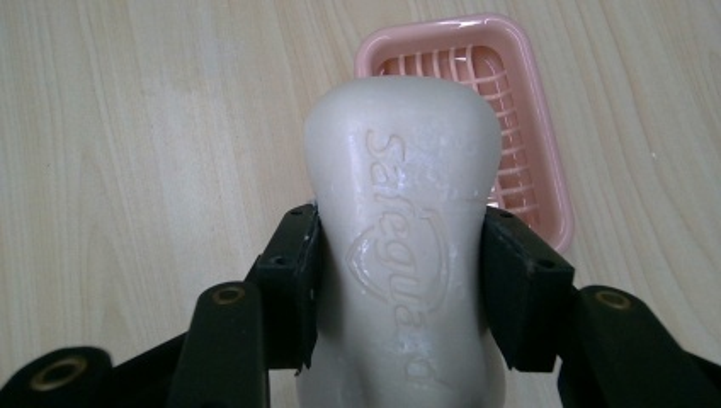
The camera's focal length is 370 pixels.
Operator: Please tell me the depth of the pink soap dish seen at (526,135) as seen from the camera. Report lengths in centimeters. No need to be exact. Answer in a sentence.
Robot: From where the picture was taken, the pink soap dish seen at (526,135) is about 17 cm away.
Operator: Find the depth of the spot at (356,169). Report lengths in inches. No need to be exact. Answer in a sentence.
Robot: The spot at (356,169) appears at a camera distance of 3 in.
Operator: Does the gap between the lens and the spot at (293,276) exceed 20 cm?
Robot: No.
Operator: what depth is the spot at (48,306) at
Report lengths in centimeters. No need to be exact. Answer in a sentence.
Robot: From the lens, the spot at (48,306) is about 19 cm away.
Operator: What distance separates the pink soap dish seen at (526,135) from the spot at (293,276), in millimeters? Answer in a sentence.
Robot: Between the pink soap dish seen at (526,135) and the spot at (293,276), the distance is 149 mm.
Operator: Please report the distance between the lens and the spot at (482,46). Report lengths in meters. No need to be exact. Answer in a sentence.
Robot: The range from the camera to the spot at (482,46) is 0.18 m.
